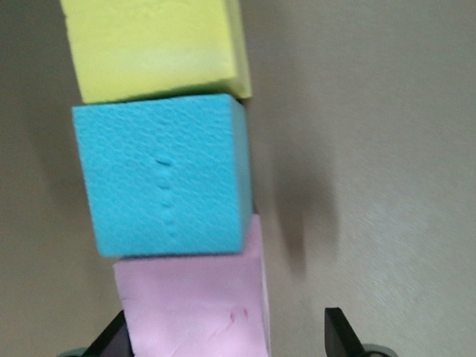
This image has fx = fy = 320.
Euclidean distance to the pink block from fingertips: 3.7 cm.
